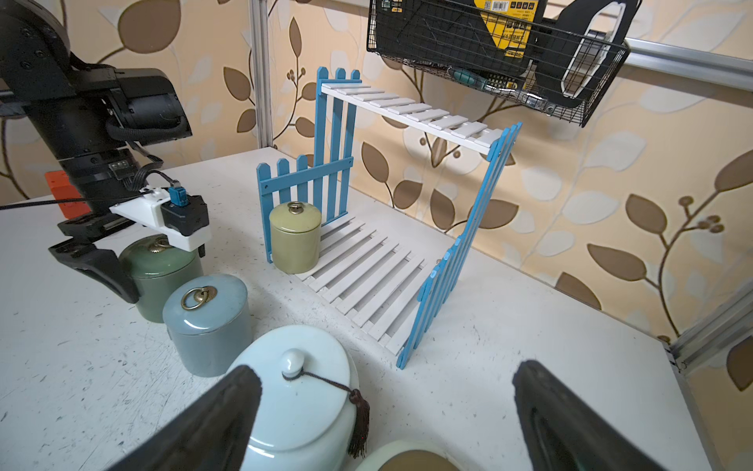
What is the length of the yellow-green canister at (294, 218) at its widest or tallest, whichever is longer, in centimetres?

Around 11.0 cm, longest side.

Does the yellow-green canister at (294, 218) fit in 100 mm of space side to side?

yes

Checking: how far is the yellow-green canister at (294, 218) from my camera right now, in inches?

About 16.0 in.

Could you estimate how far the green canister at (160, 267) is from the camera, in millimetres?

It's 322 mm away.

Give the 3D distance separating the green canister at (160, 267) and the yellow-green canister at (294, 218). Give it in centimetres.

Just about 17.0 cm.

